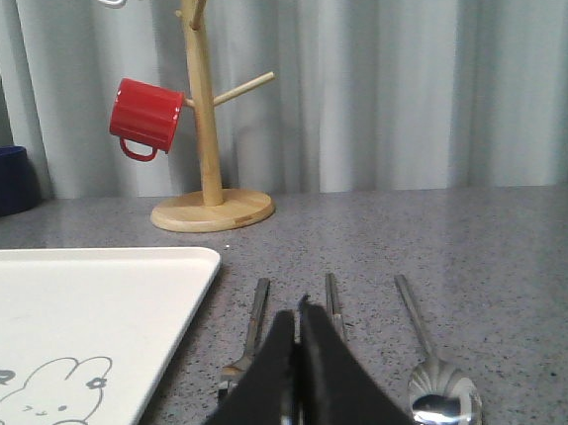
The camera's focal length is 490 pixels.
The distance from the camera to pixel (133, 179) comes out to 70.7 centimetres.
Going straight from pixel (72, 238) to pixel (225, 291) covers 23.6 centimetres.
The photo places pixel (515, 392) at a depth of 26.7 centimetres.
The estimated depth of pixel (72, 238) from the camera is 54.5 centimetres.
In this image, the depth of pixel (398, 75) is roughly 63.4 centimetres.
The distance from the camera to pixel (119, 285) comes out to 42.0 centimetres.
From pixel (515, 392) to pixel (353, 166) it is 43.5 centimetres.
